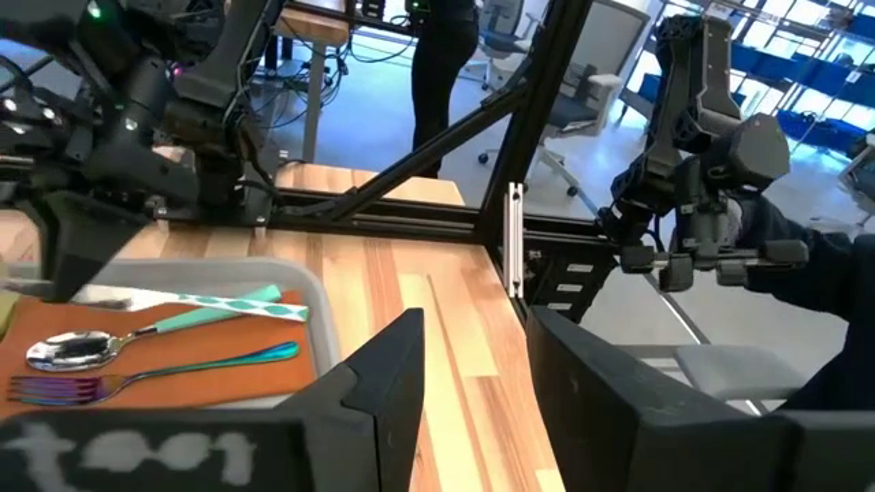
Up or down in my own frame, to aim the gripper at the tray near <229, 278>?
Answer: Down.
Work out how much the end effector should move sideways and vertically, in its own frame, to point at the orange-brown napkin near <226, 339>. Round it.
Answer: 21 cm left, 16 cm down.
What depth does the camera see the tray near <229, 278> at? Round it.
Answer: About 48 cm.
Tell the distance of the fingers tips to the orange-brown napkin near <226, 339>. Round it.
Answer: About 37 cm.
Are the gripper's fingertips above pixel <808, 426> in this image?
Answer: Yes.
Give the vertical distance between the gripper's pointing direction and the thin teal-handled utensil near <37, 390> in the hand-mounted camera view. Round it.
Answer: 15 cm down.
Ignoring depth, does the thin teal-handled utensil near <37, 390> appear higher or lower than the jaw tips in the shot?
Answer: Lower.
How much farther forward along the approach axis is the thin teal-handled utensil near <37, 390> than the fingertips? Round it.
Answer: About 17 cm.
